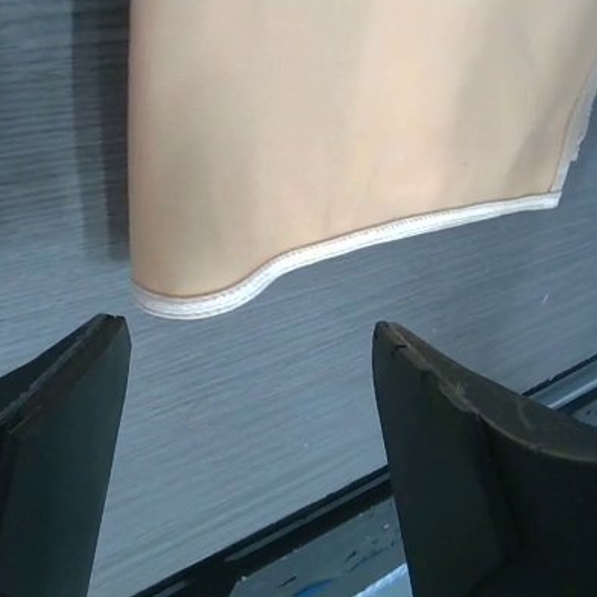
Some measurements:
Prompt: How big is the sideways gap from the hand to the cloth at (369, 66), and which way? (in inches) Leave out the unit. Count left as positive.
Response: -1.6

Prompt: Project the fingertip-to-cloth vector onto the approach axis: how long is it? (in inches) Leave out the unit.
Response: 3.8

